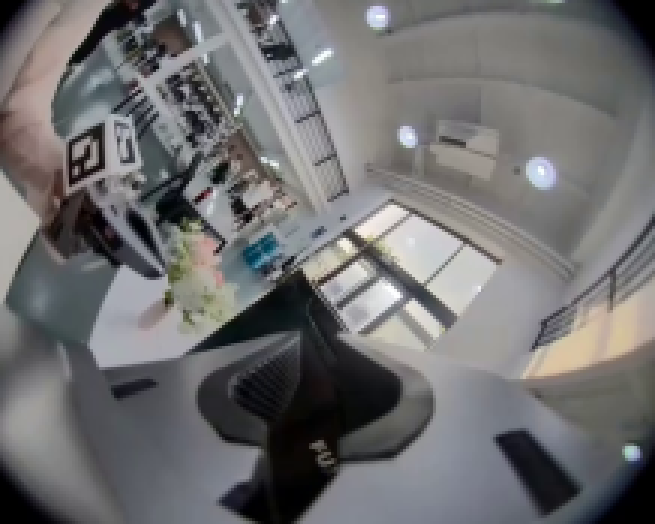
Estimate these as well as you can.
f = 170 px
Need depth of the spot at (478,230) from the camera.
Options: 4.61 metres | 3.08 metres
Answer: 3.08 metres
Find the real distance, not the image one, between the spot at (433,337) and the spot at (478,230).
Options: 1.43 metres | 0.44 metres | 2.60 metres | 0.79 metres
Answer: 2.60 metres
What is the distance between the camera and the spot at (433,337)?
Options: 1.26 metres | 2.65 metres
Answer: 2.65 metres
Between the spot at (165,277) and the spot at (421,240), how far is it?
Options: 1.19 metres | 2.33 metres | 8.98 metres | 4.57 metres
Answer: 4.57 metres
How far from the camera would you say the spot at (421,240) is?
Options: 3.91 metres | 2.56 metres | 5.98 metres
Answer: 3.91 metres
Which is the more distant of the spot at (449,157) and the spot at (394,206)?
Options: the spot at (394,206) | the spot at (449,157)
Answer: the spot at (394,206)
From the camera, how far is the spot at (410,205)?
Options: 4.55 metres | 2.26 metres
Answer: 4.55 metres
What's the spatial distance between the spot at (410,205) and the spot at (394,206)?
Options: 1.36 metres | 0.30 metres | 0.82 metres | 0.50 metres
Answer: 0.50 metres
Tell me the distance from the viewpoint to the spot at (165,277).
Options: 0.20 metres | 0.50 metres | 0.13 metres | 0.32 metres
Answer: 0.50 metres
